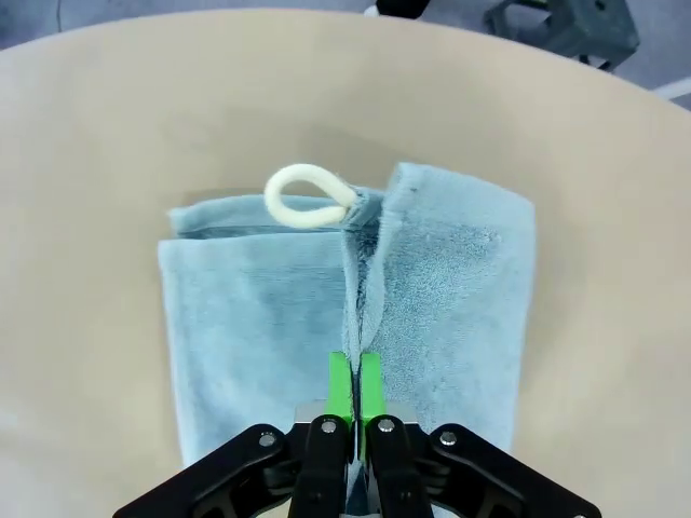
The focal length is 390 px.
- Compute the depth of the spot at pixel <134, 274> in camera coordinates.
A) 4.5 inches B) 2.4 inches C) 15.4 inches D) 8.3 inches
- D) 8.3 inches
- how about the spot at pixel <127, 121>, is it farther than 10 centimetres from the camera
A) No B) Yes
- B) Yes
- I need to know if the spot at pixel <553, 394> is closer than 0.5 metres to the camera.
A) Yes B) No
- A) Yes
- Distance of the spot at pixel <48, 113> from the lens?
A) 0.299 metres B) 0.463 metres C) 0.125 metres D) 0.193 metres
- D) 0.193 metres
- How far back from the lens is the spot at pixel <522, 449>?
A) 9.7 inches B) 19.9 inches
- A) 9.7 inches
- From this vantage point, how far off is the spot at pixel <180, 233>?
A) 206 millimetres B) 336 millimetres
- A) 206 millimetres
